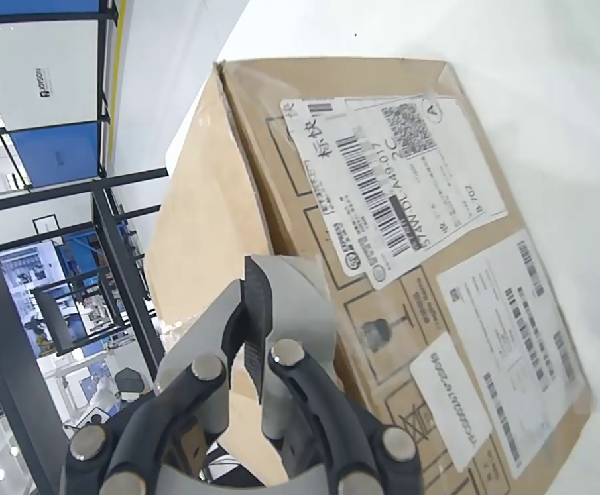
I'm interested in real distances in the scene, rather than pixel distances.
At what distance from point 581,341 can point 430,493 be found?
0.145m

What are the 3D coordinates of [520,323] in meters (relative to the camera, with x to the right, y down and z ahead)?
(0.115, 0.041, 0.178)

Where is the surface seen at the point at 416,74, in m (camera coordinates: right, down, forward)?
(0.066, -0.098, 0.192)

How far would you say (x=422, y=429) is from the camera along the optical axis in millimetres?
130

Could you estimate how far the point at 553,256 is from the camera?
0.200 metres

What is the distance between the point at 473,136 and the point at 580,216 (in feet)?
0.233

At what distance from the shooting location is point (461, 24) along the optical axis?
0.655ft

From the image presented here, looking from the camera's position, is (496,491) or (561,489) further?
(561,489)

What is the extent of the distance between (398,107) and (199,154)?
10.5 cm

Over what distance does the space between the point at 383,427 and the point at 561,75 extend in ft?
0.650

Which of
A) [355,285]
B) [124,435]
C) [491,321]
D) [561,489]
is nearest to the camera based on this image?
[124,435]

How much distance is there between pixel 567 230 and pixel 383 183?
120 millimetres

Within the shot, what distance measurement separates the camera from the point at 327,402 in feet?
0.242

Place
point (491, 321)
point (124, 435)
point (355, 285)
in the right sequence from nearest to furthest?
point (124, 435) → point (355, 285) → point (491, 321)

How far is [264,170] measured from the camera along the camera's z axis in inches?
4.87

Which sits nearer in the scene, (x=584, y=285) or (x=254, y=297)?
(x=254, y=297)

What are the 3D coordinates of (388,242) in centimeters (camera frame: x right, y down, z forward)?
(3.8, -0.1, 14.5)

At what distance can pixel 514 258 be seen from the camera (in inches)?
7.43

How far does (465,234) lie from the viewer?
0.568 ft

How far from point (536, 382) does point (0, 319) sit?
100.9 centimetres

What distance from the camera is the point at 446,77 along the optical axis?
0.213 metres

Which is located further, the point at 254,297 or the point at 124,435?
the point at 254,297

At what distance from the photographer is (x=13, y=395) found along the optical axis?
583mm
